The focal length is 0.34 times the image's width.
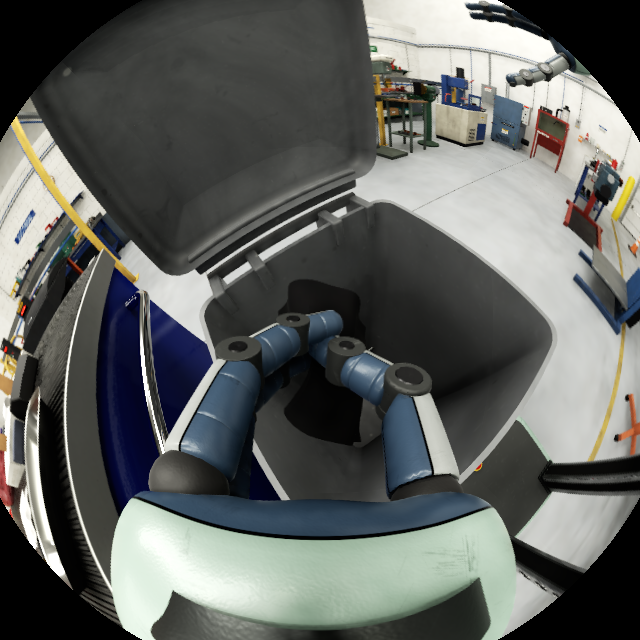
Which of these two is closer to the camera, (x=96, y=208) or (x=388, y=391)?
(x=388, y=391)

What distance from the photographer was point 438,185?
1862 millimetres

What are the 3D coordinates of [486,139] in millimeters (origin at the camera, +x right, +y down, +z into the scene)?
(4030, -4369, 2931)

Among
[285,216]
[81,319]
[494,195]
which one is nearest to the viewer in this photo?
[81,319]

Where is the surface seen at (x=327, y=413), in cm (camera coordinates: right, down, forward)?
(0.5, 5.8, 12.8)

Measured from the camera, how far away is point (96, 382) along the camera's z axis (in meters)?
0.168

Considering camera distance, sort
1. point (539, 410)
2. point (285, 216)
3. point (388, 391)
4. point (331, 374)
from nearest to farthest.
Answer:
point (388, 391) < point (331, 374) < point (285, 216) < point (539, 410)

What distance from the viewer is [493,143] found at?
2774 millimetres

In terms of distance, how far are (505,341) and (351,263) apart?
0.399 metres

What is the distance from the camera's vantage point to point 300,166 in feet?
1.222

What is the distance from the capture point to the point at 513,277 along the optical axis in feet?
3.785

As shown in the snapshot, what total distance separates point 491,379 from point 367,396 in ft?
1.422

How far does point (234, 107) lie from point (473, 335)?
0.643m

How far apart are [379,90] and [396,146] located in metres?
1.022

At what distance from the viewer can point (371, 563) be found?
1.5 centimetres

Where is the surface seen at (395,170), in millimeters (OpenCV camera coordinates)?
(921, -1823, 2154)

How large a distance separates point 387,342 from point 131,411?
2.837 ft

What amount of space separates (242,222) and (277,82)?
0.279 meters

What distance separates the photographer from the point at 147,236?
28.0cm

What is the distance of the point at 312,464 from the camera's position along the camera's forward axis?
32.7cm

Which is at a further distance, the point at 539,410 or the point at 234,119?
the point at 539,410

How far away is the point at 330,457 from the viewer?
0.451 metres

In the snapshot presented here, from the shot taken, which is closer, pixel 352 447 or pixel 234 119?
pixel 234 119
